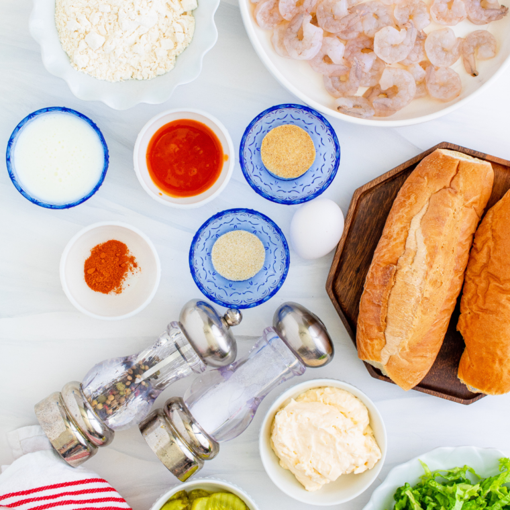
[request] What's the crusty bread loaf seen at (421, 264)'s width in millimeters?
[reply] 78mm.
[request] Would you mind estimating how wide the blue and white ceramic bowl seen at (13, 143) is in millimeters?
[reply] 89mm.
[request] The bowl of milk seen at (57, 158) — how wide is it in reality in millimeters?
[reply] 91mm.
